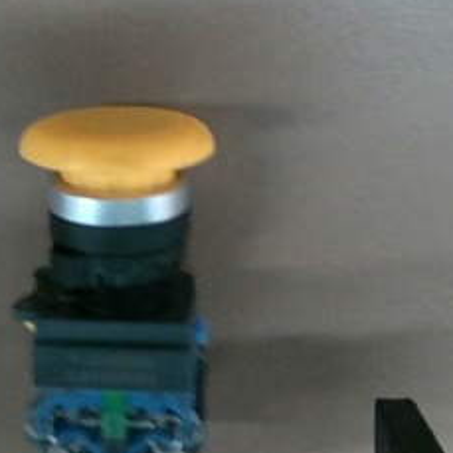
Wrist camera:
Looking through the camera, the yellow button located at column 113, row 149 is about 15 cm away.
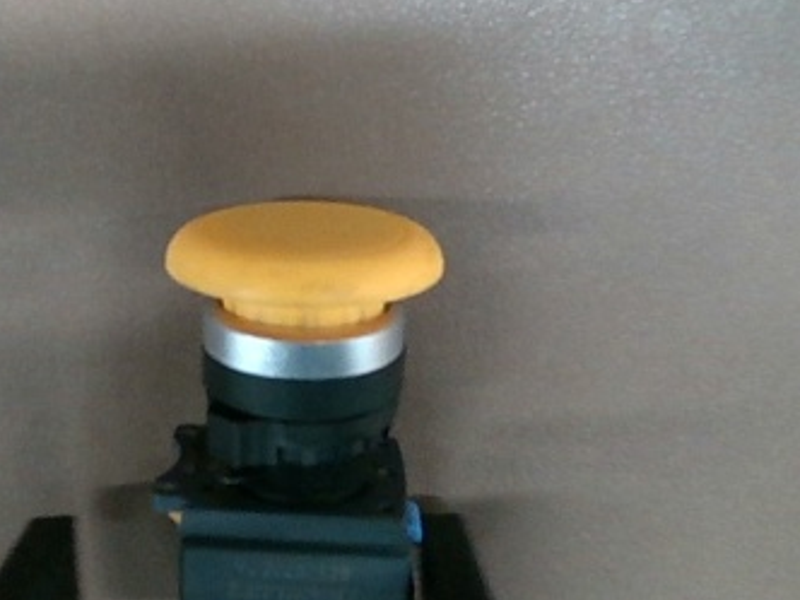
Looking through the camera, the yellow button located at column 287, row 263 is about 13 cm away.
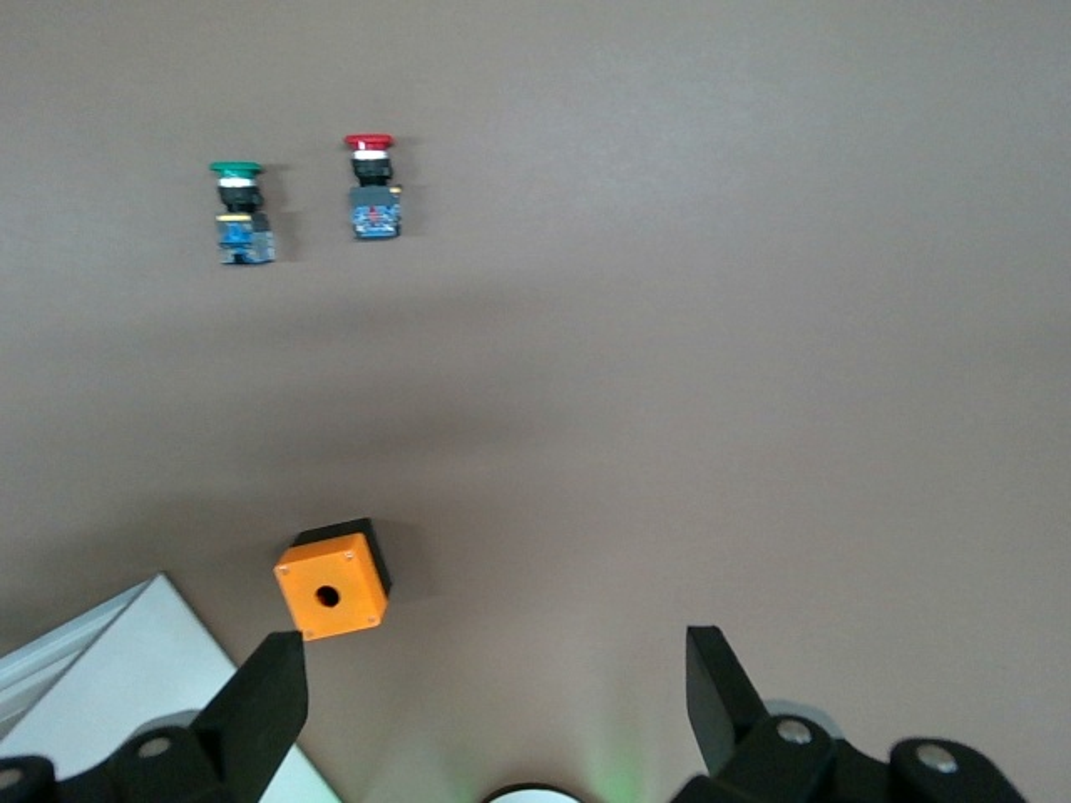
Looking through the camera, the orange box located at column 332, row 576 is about 56 cm away.
